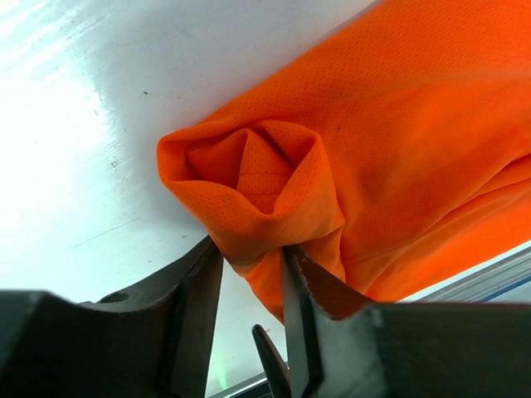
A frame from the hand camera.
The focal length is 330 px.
Relative to the gripper, the orange cloth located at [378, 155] is on the right.
In the gripper's forward direction, the gap from the tips to the orange cloth measures 2.0cm.
